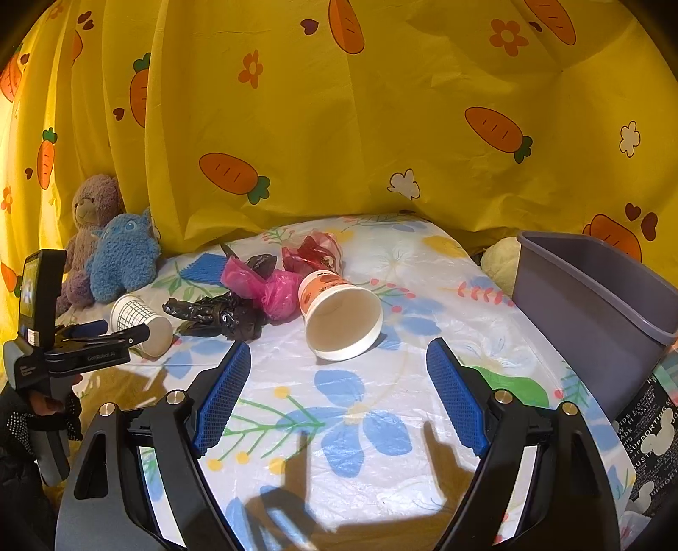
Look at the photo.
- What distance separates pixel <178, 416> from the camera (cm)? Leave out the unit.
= 6
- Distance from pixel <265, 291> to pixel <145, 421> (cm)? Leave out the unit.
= 21
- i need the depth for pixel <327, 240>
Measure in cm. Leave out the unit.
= 34
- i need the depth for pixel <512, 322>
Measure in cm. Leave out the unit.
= 23
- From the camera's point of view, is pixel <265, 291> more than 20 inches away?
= Nope.
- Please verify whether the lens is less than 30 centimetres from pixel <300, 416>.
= Yep.
